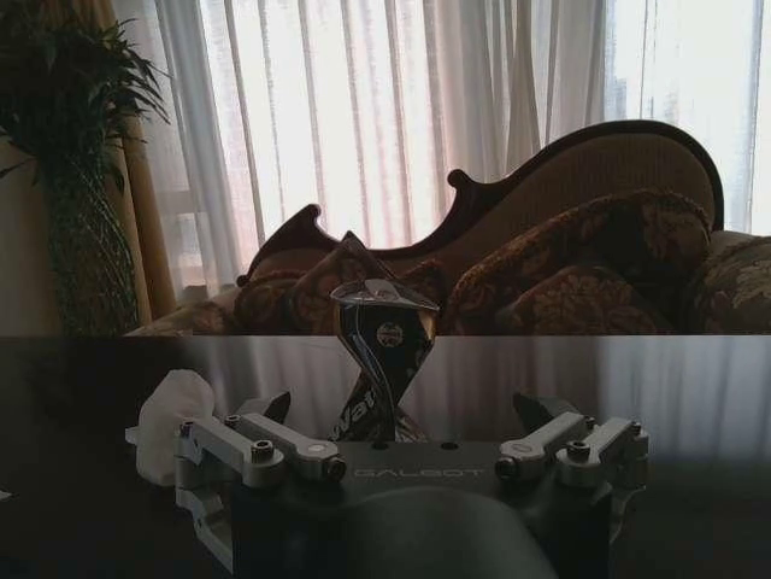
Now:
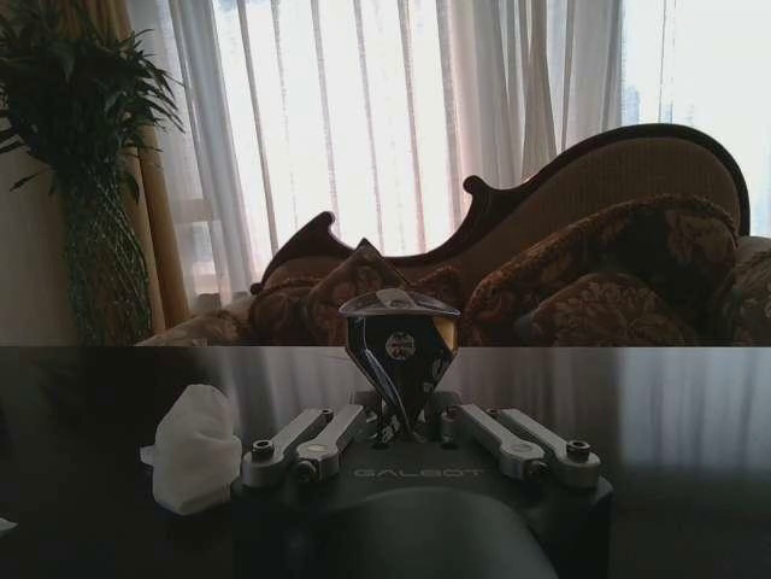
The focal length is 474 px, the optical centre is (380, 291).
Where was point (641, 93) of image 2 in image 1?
[623, 89]
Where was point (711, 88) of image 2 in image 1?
[690, 85]
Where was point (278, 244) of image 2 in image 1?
[265, 236]
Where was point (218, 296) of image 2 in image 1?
[205, 287]
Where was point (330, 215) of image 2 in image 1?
[316, 208]
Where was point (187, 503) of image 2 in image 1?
[167, 476]
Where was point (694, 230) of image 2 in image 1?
[669, 225]
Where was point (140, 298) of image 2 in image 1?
[126, 290]
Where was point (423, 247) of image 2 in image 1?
[408, 240]
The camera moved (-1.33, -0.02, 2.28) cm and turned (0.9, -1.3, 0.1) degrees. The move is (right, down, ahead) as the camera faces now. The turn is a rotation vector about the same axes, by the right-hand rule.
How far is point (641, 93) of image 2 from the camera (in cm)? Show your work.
Match in image 1: (623, 89)
Lens distortion: small
Corrected for the turn = (623, 89) rotated by (-0.9, 1.3, -0.1) degrees = (635, 95)
Shift in x = 635 − 641 = -6 px, too small to triangulate
Estimated depth ≈ 197.1 cm
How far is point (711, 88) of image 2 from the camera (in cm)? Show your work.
Match in image 1: (690, 85)
Lens distortion: small
Corrected for the turn = (690, 85) rotated by (-0.9, 1.3, -0.1) degrees = (703, 90)
Shift in x = 703 − 711 = -8 px, too small to triangulate
Estimated depth ≈ 190.7 cm
